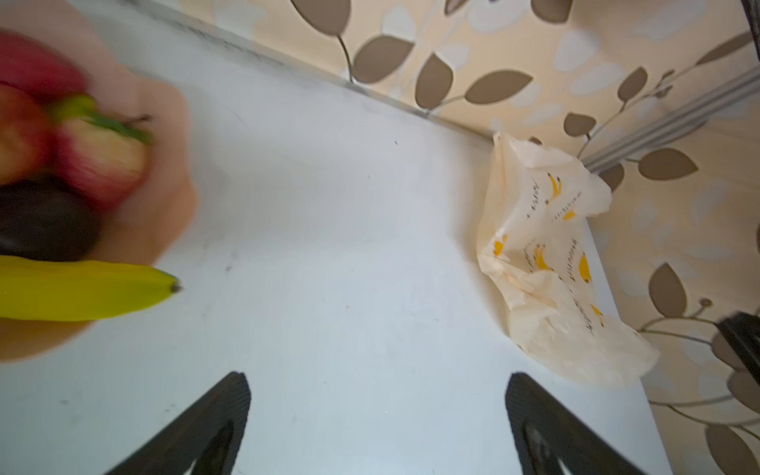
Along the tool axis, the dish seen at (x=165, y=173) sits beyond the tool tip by 15.7 cm.
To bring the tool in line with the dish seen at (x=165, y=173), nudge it left.
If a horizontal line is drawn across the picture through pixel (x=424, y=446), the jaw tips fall above it.
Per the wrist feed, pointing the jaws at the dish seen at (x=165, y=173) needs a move up.
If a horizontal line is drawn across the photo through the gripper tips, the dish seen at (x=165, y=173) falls above it.
